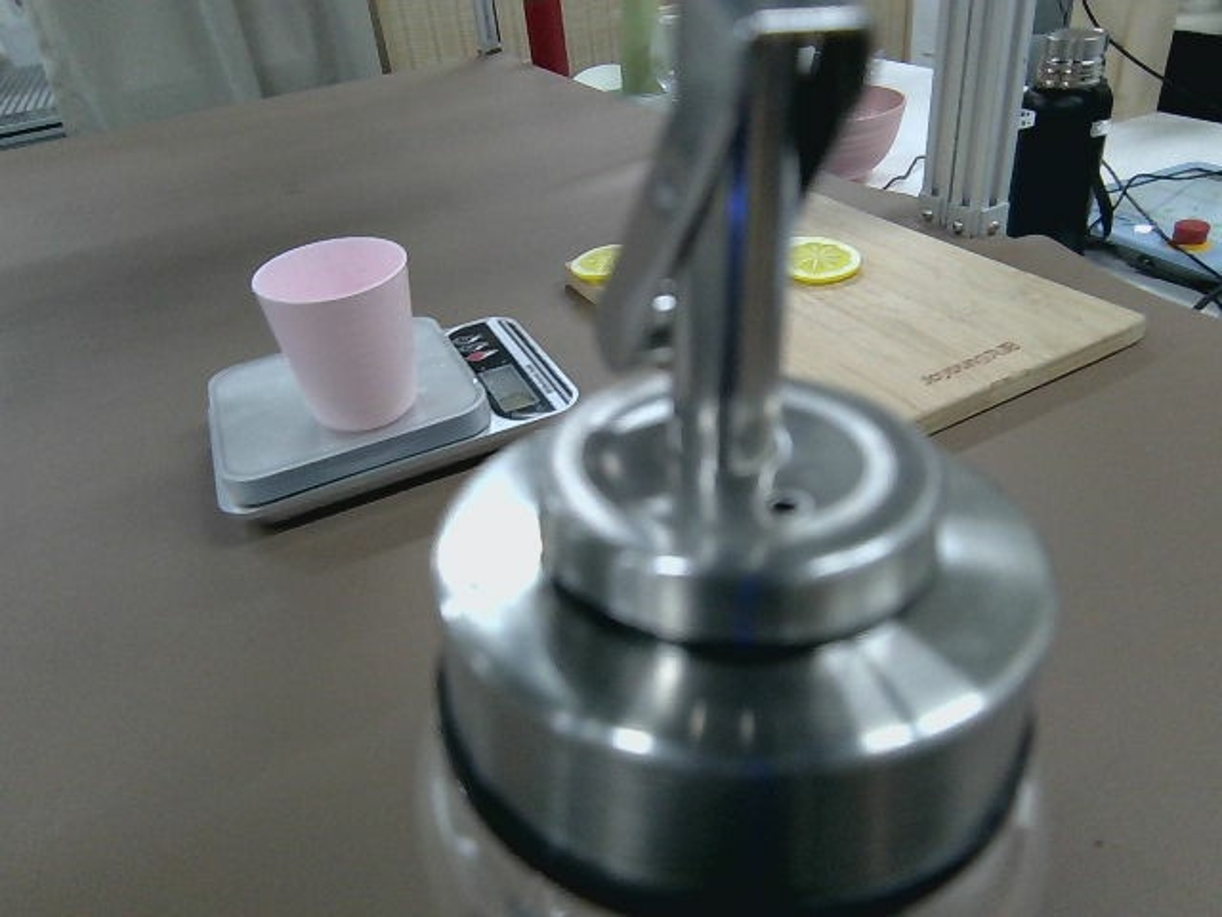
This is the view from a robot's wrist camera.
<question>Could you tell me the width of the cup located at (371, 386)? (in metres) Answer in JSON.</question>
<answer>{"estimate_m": 0.067}</answer>
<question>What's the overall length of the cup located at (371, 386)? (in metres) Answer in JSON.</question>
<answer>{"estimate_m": 0.103}</answer>
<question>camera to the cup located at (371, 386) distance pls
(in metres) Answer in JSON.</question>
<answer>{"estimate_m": 0.453}</answer>
